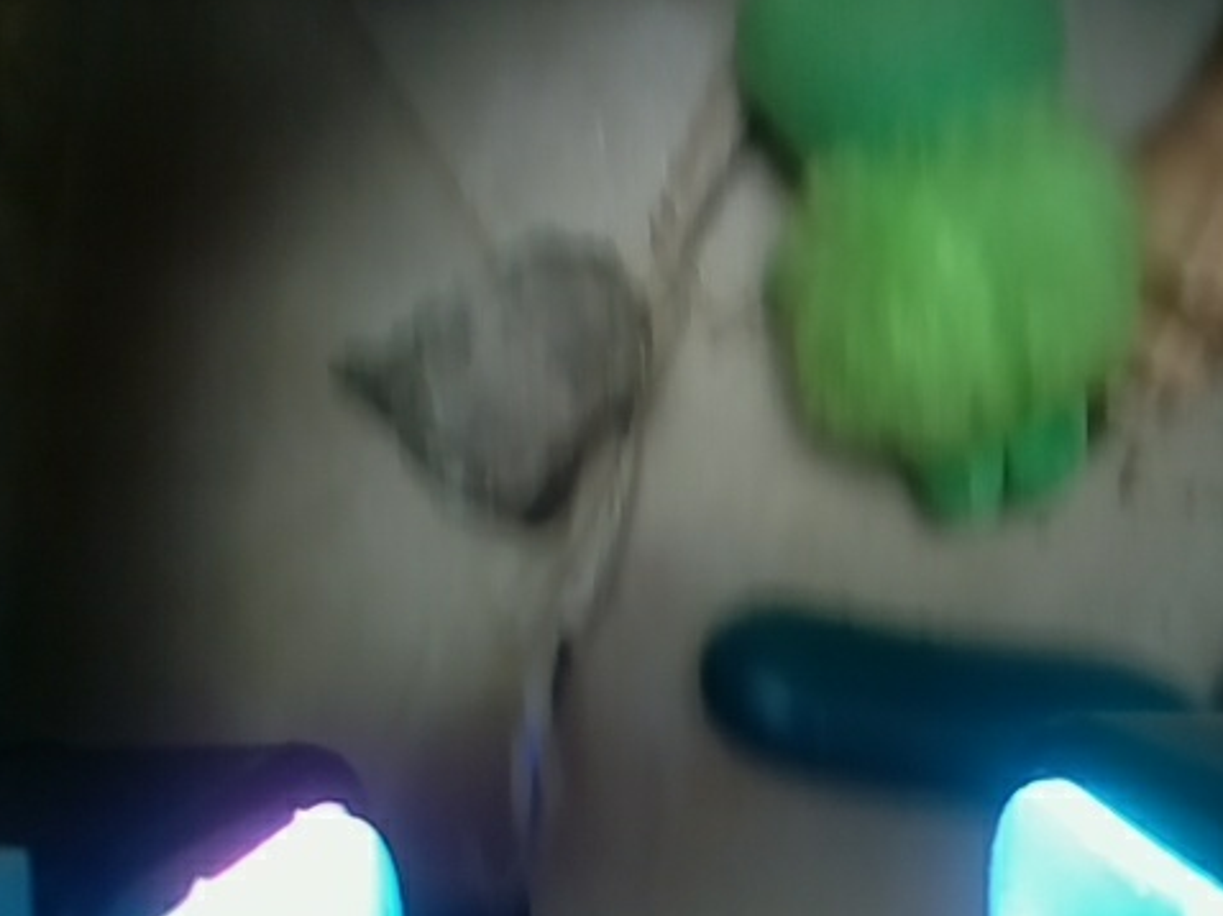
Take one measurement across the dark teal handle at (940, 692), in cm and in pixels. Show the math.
True span ≈ 2.0 cm
Edge pixels: (925, 789), (949, 640)
Apparent span = sqrt((949 - 925)^2 + (789 - 640)^2) = 151 px
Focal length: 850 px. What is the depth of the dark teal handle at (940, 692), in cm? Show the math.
Depth = focal length * true span / apparent span = 850 * 2.0 / 151 = 11.3 cm
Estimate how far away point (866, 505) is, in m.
0.123
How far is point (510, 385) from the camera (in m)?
0.091
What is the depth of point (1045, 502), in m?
0.124
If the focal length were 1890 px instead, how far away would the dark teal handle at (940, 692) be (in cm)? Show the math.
Depth = focal length * true span / apparent span = 1890 * 2.0 / 151 = 25.0 cm
